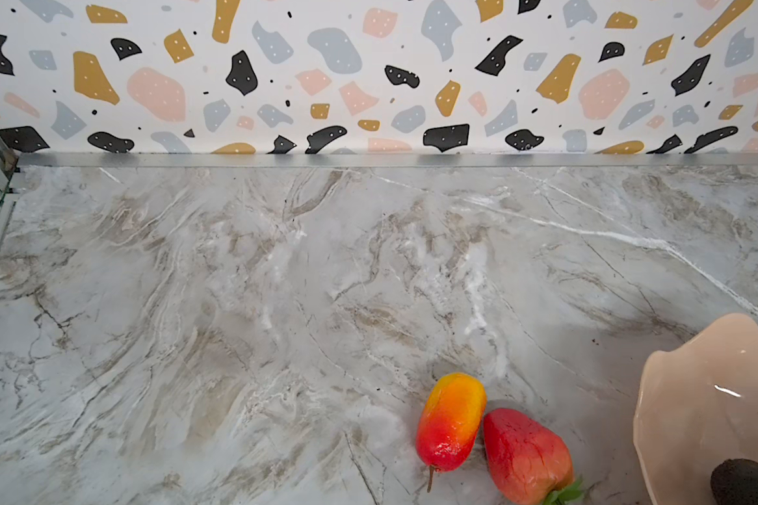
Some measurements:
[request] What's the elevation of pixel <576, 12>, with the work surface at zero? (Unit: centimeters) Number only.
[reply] 14.0
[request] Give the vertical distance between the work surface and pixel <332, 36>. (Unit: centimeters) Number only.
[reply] 11.6
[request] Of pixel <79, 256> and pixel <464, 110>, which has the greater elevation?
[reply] pixel <464, 110>
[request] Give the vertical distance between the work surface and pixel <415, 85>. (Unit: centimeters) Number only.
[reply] 6.6
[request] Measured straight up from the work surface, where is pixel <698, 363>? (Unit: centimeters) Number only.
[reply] 4.4
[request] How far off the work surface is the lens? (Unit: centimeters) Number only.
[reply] 36.3
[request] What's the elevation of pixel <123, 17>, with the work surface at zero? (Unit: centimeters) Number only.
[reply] 13.1
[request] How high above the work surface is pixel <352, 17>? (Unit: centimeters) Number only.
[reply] 13.3
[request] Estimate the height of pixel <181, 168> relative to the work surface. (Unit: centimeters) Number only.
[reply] 0.0
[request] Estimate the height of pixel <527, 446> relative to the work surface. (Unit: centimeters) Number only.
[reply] 4.4
